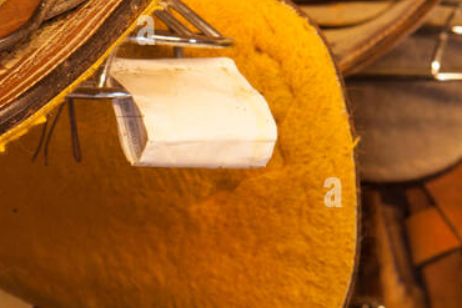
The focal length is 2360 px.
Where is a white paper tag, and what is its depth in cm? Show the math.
Location: (192, 115)
Opposite edges: (114, 81), (277, 137)
Apparent size = sqrt((277 - 114)^2 + (137 - 81)^2) = 172 px
Actual size: about 10.5 cm
Depth = focal length * actual size / apparent size = 2360 * 10.5 / 172 = 144.1 cm
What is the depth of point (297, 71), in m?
1.63
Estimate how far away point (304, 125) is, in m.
1.64
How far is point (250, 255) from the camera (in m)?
1.73
